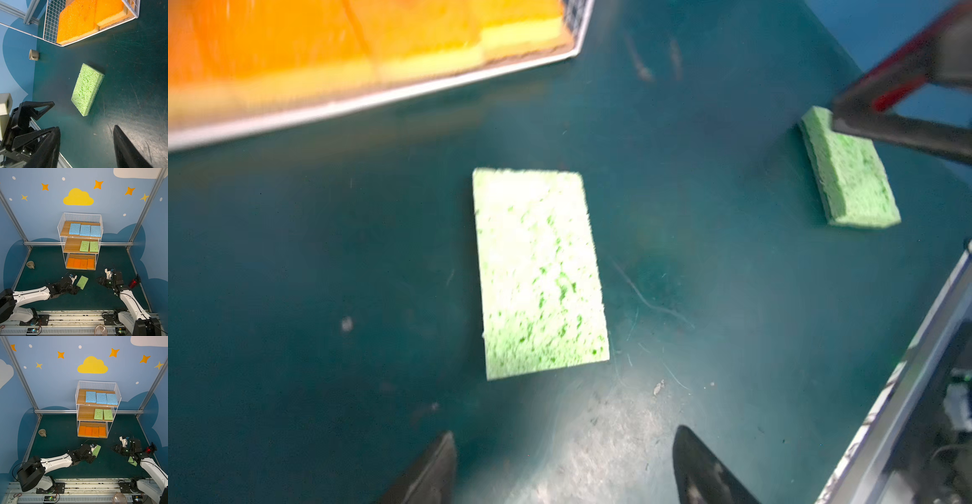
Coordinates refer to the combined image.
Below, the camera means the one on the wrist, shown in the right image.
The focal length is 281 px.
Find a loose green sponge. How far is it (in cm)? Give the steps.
Location: (537, 270)
Edges: (529, 170), (549, 370)
Apparent size = √((549 - 529)² + (370 - 170)²) = 201 px
Physical size ≈ 11.4 cm
Distance = focal length · physical size / apparent size = 281 · 11.4 / 201 = 15.9 cm
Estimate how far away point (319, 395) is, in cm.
14.3
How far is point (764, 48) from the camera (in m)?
0.324
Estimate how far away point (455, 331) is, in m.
0.165
